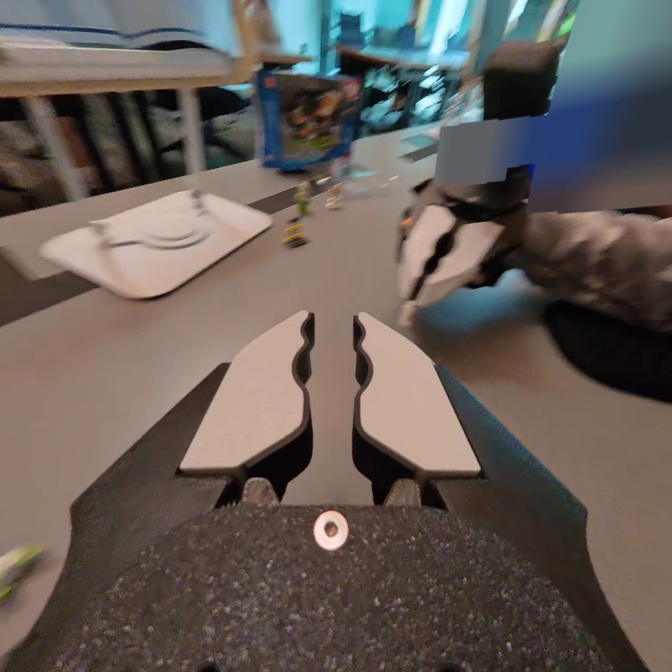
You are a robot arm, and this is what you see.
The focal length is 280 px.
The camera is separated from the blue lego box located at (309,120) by 51.1 centimetres.
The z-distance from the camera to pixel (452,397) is 8.2 centimetres.
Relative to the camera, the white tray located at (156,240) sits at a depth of 34.2 centimetres.
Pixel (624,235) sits 28.7 centimetres from the camera.
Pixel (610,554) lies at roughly 18.6 centimetres from the camera.
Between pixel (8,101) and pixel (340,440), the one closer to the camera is pixel (340,440).
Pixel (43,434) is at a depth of 19.4 centimetres.
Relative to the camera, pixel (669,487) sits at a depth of 22.2 centimetres.
